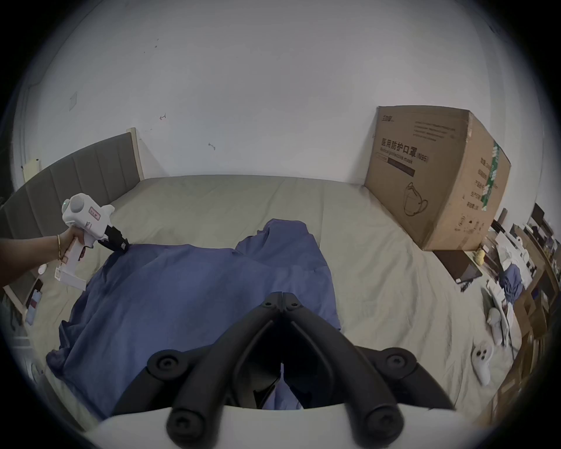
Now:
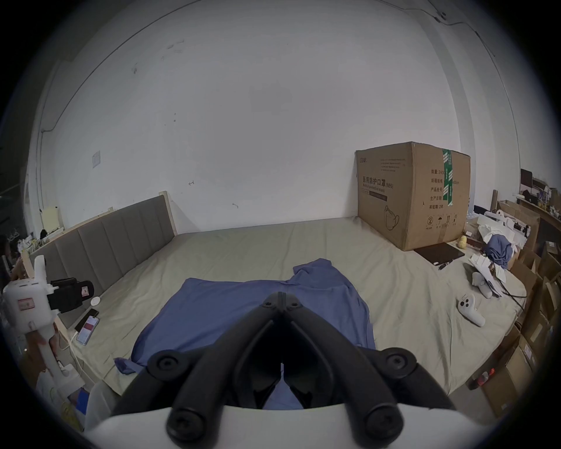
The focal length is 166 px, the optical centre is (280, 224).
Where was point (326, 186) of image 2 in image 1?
[333, 139]
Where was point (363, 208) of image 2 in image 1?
[374, 177]
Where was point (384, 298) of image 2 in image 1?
[400, 332]
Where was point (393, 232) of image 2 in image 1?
[413, 219]
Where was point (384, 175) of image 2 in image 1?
[416, 142]
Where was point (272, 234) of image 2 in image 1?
[251, 188]
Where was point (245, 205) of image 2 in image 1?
[224, 147]
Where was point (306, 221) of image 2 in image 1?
[300, 178]
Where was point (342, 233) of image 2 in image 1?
[345, 204]
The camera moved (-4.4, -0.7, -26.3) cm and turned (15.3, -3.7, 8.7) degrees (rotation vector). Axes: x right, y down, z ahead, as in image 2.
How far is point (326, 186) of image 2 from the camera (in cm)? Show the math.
Same point in image 1: (333, 139)
Lens distortion: too large to triangulate
Depth ≈ 115.1 cm
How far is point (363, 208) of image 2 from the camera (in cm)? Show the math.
Same point in image 1: (374, 177)
Lens distortion: too large to triangulate
Depth ≈ 109.2 cm
